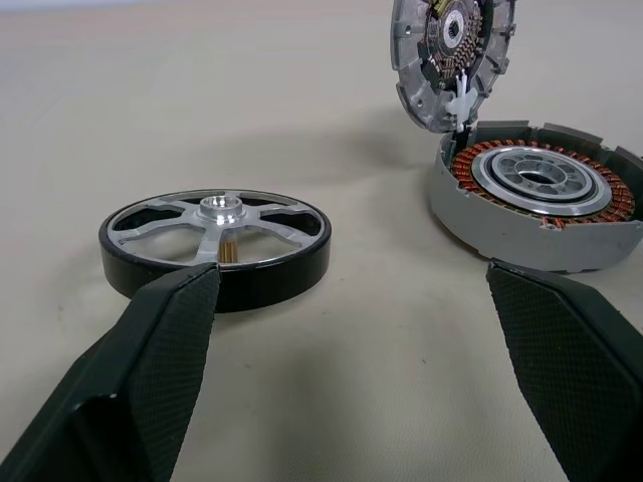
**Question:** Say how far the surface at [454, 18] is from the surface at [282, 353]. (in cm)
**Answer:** 16.4 cm

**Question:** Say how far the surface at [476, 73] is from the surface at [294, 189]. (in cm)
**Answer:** 10.9 cm

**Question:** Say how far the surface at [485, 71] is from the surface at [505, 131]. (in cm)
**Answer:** 3.2 cm

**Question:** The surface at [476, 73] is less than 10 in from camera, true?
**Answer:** Yes

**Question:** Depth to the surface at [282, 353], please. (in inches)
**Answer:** 5.2 in

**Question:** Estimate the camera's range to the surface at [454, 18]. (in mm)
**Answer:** 179 mm

